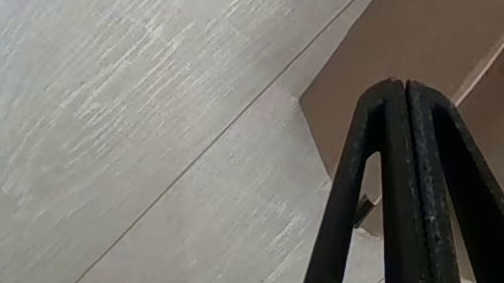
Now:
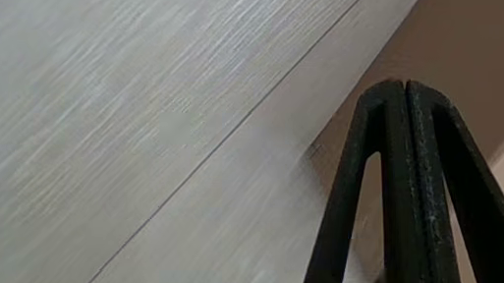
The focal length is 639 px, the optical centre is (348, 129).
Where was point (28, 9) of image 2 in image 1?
out of view
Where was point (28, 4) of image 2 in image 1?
out of view
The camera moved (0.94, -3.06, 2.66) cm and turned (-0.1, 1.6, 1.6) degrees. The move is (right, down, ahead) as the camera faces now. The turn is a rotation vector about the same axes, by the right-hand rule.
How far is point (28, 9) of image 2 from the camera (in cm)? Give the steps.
Match in image 1: out of view, so can't triangulate
Depth ≈ 28.9 cm
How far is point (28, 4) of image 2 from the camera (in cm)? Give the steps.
Match in image 1: out of view, so can't triangulate
Depth ≈ 28.8 cm
